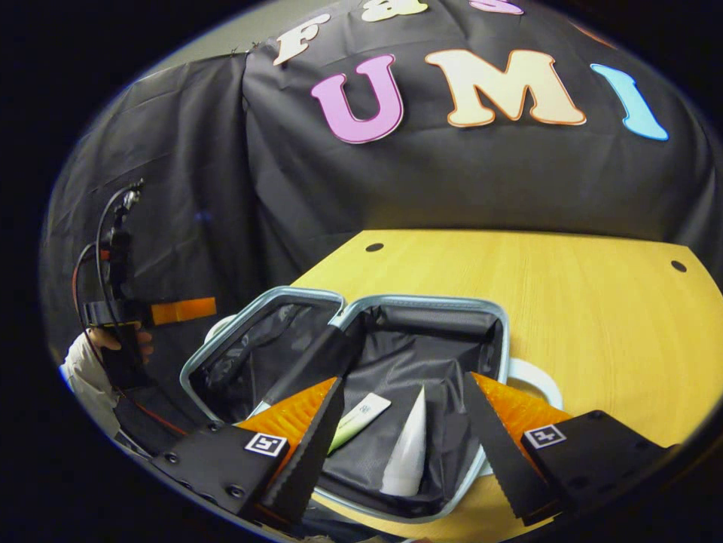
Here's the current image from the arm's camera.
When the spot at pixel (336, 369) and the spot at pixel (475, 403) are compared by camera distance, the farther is the spot at pixel (336, 369).
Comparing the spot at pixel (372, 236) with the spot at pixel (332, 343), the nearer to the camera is the spot at pixel (332, 343).
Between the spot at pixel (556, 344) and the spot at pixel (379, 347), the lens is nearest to the spot at pixel (556, 344).
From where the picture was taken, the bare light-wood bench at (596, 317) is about 0.25 m away.
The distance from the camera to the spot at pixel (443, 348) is 0.32 m.
